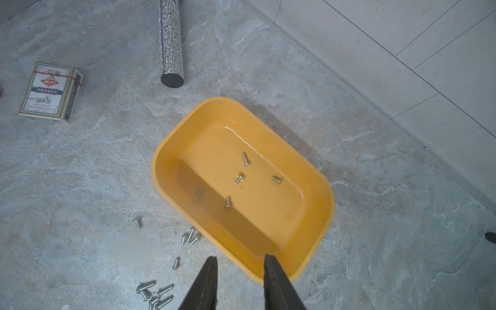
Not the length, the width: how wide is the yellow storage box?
16.6 cm
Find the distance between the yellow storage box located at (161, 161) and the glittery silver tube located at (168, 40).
20.8 cm
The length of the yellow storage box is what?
24.8 cm
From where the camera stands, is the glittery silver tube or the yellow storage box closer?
the yellow storage box
